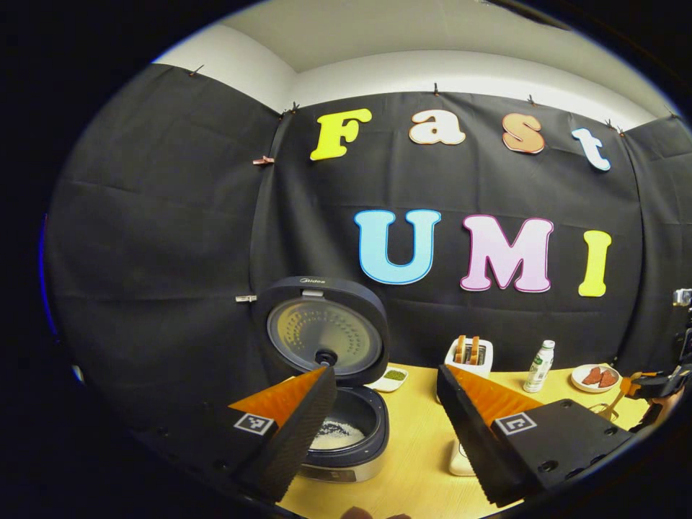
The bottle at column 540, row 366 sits 40.2 cm from the camera.
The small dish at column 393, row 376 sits 67.9 cm from the camera.
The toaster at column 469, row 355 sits 50.6 cm from the camera.
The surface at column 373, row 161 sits 89.4 cm from the camera.
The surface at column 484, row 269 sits 71.4 cm from the camera.
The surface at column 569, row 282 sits 54.3 cm from the camera.
